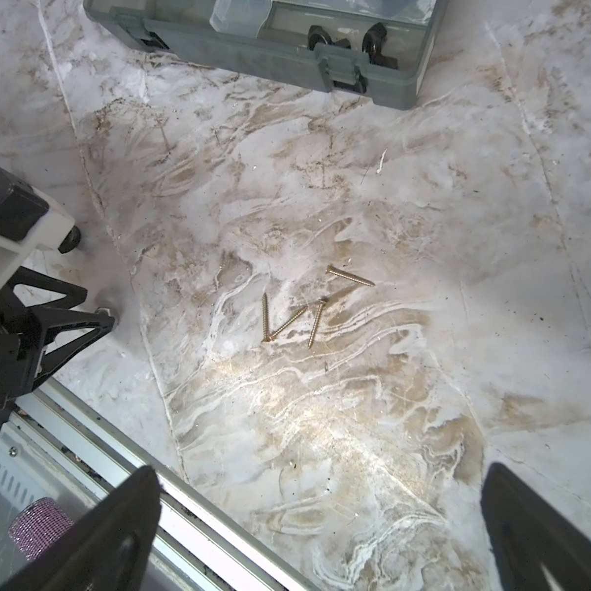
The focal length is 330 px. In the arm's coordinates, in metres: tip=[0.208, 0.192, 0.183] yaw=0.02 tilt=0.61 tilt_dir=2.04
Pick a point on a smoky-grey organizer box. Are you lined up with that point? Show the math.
Smoky-grey organizer box: at (156, 25)
Going straight down, the gripper lands at: (383, 379)
Offset right in the image: about -0.169 m
Offset up in the image: about 0.266 m
Image right, in the arm's axes = (cos(yaw), sin(yaw)) = (cos(0.02), sin(0.02)) = (1.000, 0.020)
Image up, in the arm's axes = (-sin(yaw), cos(yaw)) = (-0.020, 1.000)
Move = offset right * image right + offset up * image up = -0.169 * (1.000, 0.020) + 0.266 * (-0.020, 1.000) = (-0.174, 0.263) m
New position = tip + move = (0.208, 0.192) + (-0.174, 0.263) = (0.034, 0.455) m
Length of the move = sqrt((-0.174)^2 + 0.263^2) = 0.315 m
Lined up (within 0.02 m)? 0.315 >= 0.02, so no
